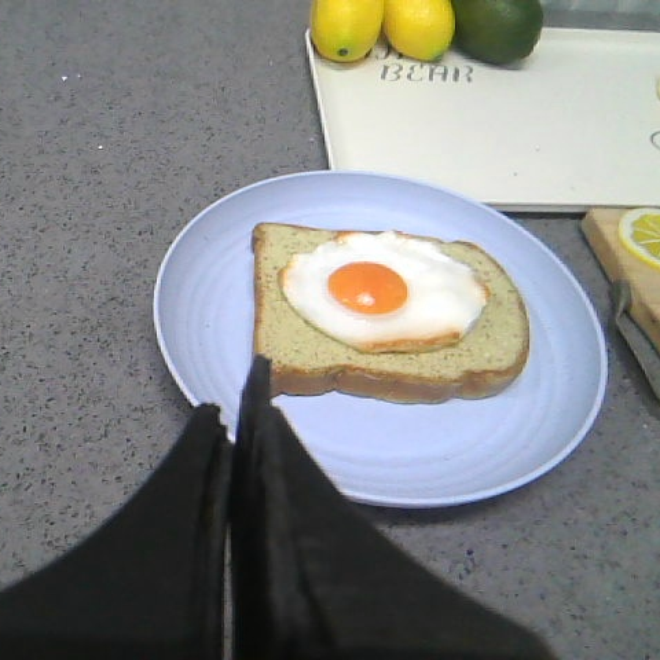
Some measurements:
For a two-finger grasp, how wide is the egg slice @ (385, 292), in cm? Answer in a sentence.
For the egg slice @ (385, 292), the width is 10.6cm.
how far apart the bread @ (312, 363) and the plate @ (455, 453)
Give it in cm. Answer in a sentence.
The actual distance between the bread @ (312, 363) and the plate @ (455, 453) is close to 7.8cm.
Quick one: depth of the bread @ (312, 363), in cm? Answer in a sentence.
The bread @ (312, 363) appears at a camera distance of 32.6cm.
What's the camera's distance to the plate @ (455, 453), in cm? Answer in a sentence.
The scene depth at the plate @ (455, 453) is 31.9cm.
